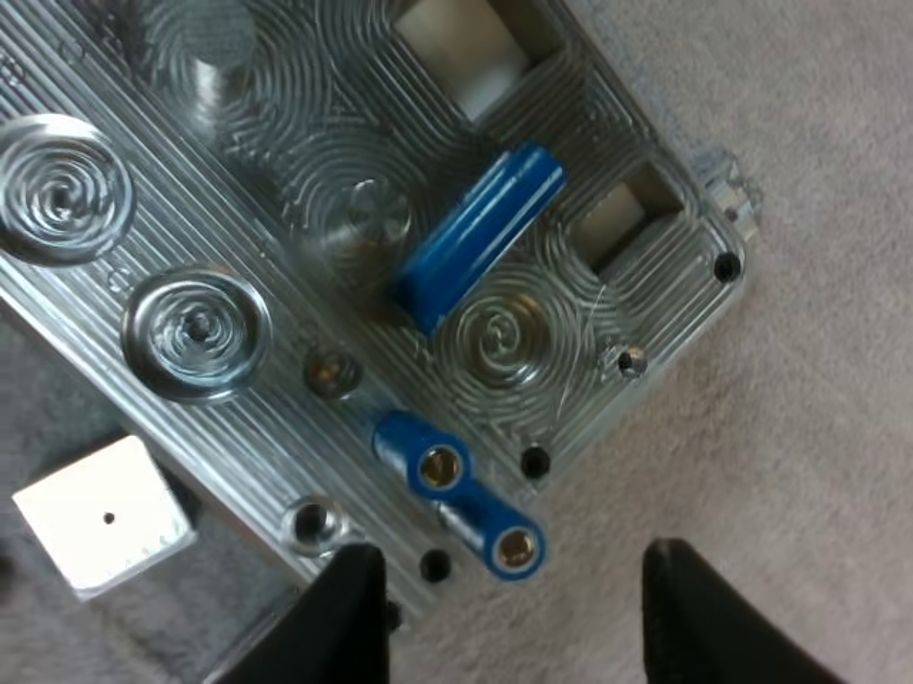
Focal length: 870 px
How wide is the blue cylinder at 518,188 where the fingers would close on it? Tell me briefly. 2.0 cm or so.
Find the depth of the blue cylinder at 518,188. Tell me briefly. 25.0 cm, roughly.
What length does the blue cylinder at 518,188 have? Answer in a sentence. It's about 6.1 cm long.
